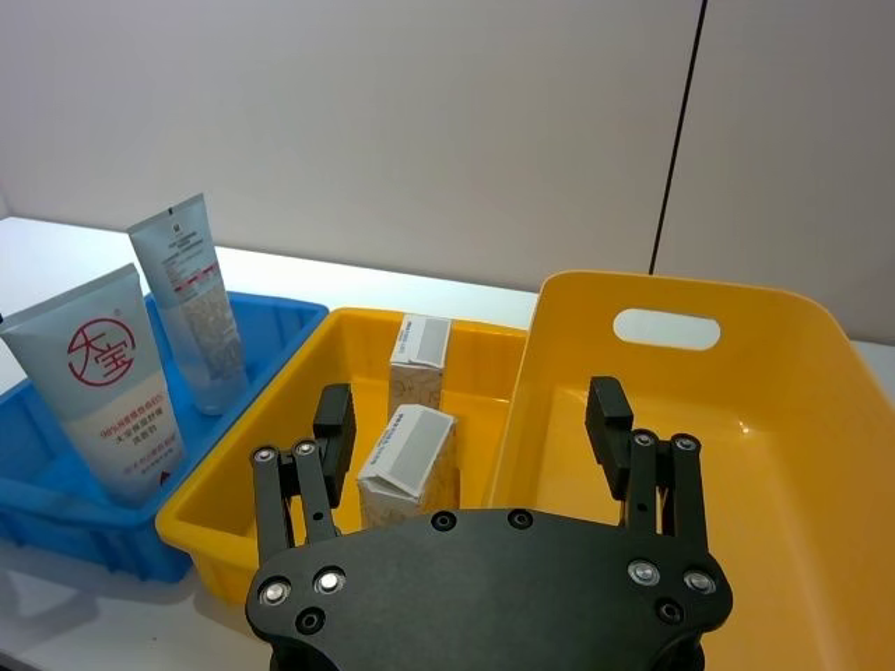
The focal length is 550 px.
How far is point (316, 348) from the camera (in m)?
0.440
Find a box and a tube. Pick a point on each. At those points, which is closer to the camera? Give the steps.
Box: pixel (409, 478), depth ≈ 27.1 cm
Tube: pixel (172, 243), depth ≈ 36.7 cm
Compare the depths: 27.1 < 36.7
Closer to the camera: box
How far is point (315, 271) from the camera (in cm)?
69.9
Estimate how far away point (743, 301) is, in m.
0.416
